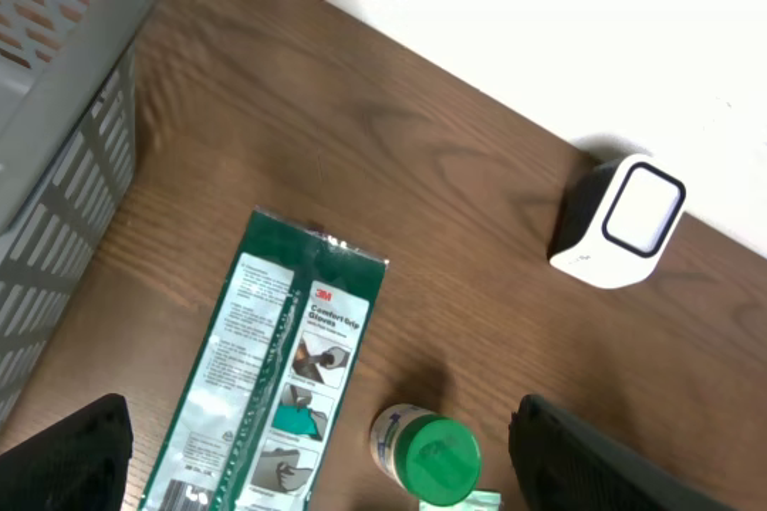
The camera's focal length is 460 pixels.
quick one: does the grey basket @ <24, 61> move right or left to get to the green packet @ <242, 452>?
Right
If the goal is to close the gap to the grey basket @ <24, 61>, should the gripper travel up or down in the image?
Up
For the small green-lidded jar @ <425, 449> to end up at the green packet @ <242, 452>, does it shift right or left?
Left
Toward the green packet @ <242, 452> in the image: is the grey basket @ <24, 61> moved up or down?
Down
The grey basket @ <24, 61> stays where it is. Does the small green-lidded jar @ <425, 449> need to move up or down in the image to get there?
Up
Is 40 cm forward too far, in the sense that the gripper's fingertips would go past the green packet @ <242, 452>?
Yes
